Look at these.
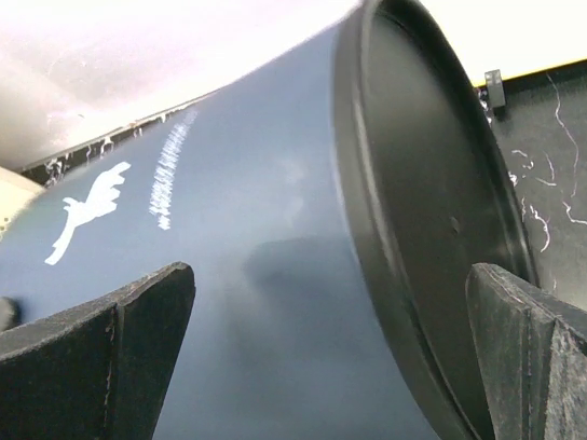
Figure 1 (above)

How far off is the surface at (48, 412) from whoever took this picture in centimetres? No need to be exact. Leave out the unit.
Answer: 8
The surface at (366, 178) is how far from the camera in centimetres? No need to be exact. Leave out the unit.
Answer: 13
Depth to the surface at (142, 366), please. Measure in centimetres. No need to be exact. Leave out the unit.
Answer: 12
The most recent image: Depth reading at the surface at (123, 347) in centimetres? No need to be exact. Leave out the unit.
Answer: 11
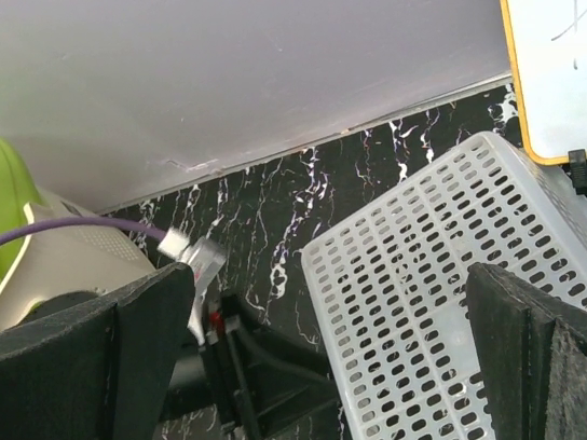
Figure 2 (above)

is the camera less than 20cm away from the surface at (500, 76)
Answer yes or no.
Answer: no
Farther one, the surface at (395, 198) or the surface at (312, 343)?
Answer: surface at (312, 343)
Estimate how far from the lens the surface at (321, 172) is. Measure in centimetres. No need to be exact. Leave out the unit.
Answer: 58
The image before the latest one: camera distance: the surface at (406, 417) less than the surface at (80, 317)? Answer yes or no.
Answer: no
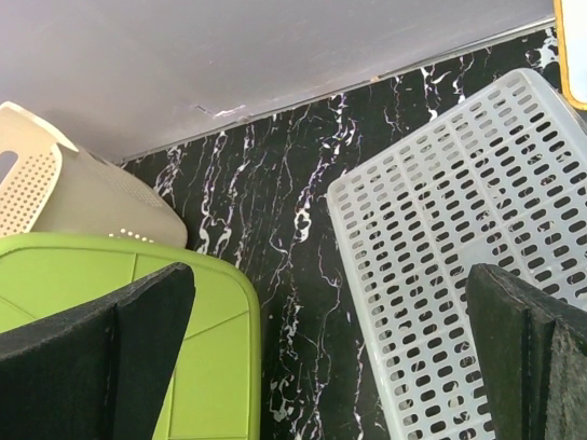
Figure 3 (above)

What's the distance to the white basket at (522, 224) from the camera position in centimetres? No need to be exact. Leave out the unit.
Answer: 29
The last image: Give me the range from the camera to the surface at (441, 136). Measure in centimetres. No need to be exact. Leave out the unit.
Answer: 35
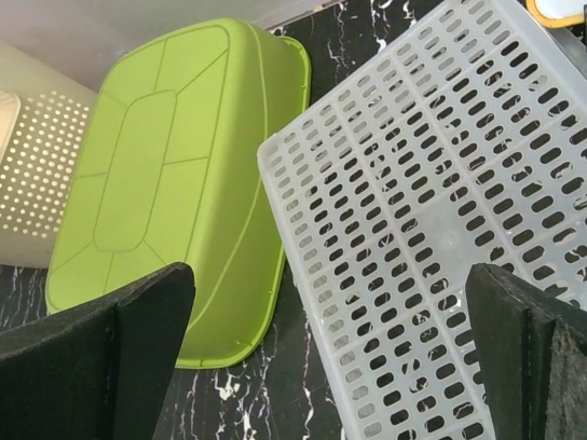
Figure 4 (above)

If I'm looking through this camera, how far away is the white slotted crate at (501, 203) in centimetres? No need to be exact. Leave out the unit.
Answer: 22
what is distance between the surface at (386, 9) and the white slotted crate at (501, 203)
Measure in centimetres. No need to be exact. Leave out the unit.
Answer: 29
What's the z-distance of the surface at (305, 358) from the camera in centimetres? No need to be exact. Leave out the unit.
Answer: 39
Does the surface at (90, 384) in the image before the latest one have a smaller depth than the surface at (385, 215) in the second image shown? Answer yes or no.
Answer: yes
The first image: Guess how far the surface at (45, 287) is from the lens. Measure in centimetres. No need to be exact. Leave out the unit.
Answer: 24
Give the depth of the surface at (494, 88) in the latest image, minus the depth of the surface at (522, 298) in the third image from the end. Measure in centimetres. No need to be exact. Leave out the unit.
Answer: 13
